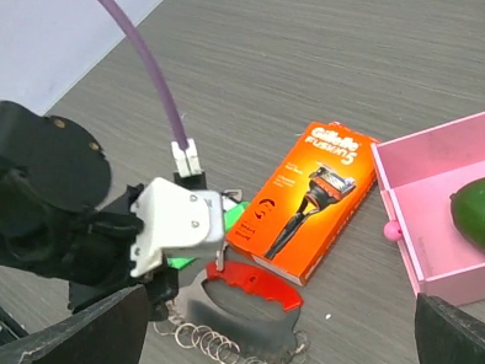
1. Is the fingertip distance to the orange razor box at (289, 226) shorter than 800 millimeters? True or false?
True.
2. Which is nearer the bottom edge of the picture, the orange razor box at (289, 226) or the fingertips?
The fingertips.
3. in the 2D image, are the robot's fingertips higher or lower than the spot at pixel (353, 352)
Higher.
